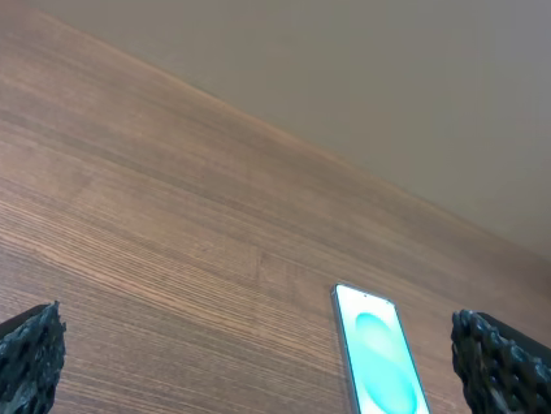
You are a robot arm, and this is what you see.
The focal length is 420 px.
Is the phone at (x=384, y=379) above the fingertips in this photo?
no
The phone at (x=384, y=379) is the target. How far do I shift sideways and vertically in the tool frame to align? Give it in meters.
right by 0.092, down by 0.213
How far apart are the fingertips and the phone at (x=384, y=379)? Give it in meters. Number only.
0.280
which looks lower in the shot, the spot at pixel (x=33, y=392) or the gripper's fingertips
the spot at pixel (x=33, y=392)
